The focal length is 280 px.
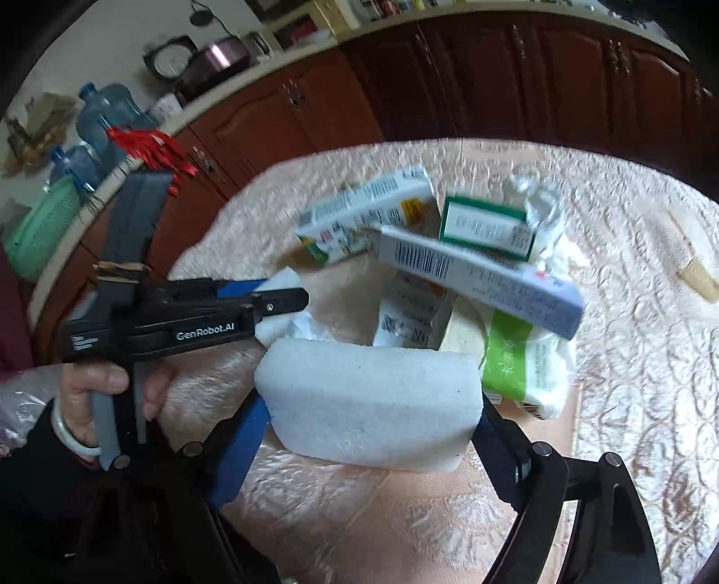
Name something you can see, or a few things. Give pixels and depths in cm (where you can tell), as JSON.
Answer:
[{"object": "green-edged box", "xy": [488, 228], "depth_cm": 11.4}, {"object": "tan strip", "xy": [696, 274]}]

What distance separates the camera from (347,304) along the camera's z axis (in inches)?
8.38

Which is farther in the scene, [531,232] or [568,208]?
[568,208]

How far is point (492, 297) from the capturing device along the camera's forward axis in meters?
0.11

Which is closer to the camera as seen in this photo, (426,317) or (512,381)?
(512,381)

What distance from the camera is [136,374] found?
0.417 feet

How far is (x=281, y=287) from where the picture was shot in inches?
8.18

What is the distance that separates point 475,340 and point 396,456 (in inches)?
2.45

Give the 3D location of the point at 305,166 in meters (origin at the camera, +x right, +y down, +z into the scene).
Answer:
(-0.092, -0.251, 0.404)

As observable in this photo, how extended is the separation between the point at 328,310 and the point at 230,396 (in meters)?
0.11

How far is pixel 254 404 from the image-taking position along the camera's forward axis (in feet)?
0.32

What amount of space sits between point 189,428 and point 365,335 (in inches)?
6.95

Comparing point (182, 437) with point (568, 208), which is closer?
point (568, 208)

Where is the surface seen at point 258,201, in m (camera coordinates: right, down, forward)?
(-0.169, -0.192, 0.406)

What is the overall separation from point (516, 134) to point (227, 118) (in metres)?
1.15

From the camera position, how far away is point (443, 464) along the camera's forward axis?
110 mm

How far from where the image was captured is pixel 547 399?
0.323 ft

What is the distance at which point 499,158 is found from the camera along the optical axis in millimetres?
238
